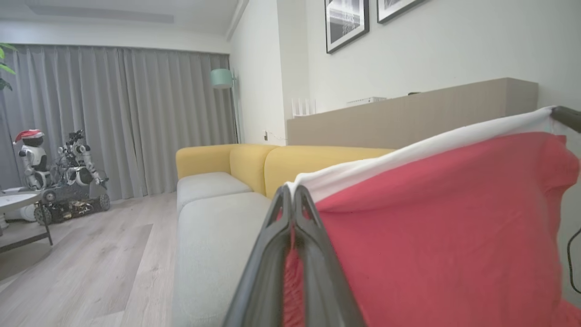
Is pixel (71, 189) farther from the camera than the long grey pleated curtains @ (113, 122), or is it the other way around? The long grey pleated curtains @ (113, 122)
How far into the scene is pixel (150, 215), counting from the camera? 7.7 feet
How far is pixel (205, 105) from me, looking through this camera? 11.4 feet
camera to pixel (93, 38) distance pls 8.9 feet
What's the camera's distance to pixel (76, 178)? 8.2 feet
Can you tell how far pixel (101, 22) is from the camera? 9.0 feet
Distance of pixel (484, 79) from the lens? 2.8 feet
